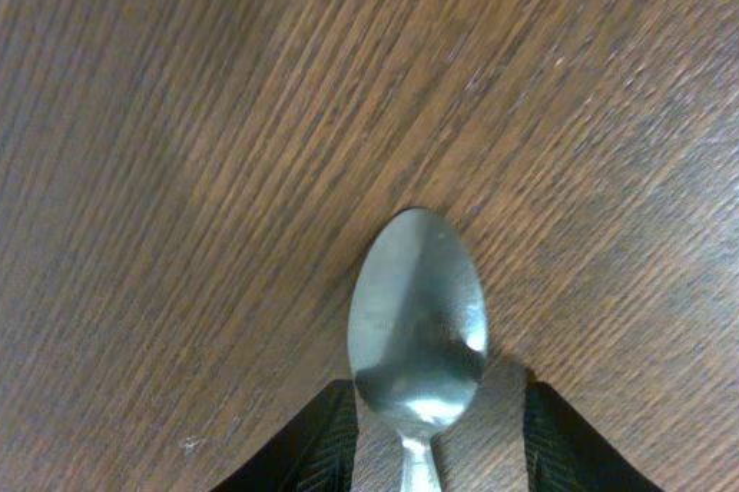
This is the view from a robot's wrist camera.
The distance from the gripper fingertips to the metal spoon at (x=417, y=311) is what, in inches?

0.8 inches.

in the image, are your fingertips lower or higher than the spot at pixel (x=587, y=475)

Higher.

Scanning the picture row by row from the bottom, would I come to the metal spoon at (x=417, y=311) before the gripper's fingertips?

No.

